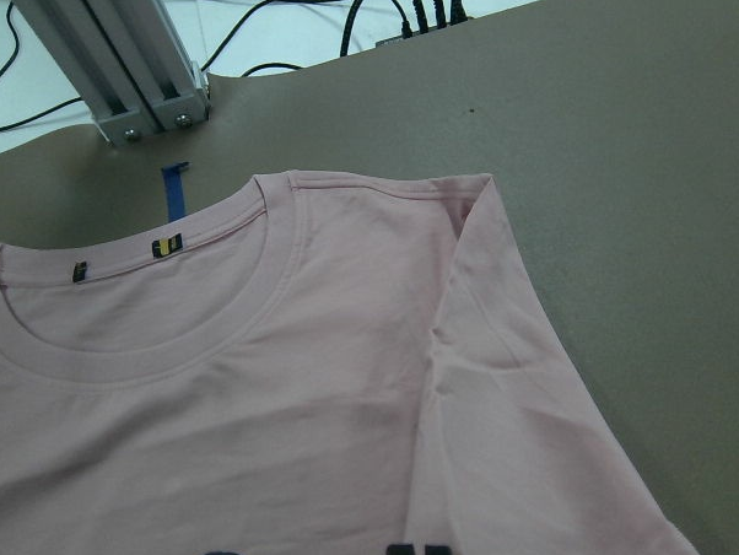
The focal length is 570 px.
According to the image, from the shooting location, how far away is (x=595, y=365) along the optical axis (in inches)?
10.25

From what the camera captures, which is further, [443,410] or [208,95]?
[208,95]

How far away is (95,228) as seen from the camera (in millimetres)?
334

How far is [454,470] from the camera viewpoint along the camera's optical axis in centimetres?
24.1

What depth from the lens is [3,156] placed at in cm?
37.2

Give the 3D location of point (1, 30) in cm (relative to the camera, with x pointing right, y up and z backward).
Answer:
(-40.8, 27.5, -62.5)

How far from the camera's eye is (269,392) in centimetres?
27.3

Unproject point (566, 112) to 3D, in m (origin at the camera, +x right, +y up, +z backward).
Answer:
(0.117, 0.098, -0.336)

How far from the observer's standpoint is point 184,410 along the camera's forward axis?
10.76 inches

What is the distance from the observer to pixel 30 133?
1.773 feet

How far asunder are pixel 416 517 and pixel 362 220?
155 mm

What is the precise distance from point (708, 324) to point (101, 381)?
0.29m

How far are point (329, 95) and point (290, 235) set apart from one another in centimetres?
10.8

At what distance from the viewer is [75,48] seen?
0.984ft

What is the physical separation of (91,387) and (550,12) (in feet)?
1.19

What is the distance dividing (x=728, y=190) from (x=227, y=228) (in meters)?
0.27

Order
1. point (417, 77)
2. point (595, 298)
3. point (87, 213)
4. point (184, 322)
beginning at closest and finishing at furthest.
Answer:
point (595, 298)
point (184, 322)
point (87, 213)
point (417, 77)

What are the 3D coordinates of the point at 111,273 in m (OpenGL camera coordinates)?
(-0.144, 0.002, -0.317)

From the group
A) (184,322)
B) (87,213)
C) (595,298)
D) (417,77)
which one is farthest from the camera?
(417,77)

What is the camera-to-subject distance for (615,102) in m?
0.34

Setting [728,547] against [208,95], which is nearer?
[728,547]

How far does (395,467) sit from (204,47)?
477mm

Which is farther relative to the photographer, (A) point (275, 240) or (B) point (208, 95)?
(B) point (208, 95)
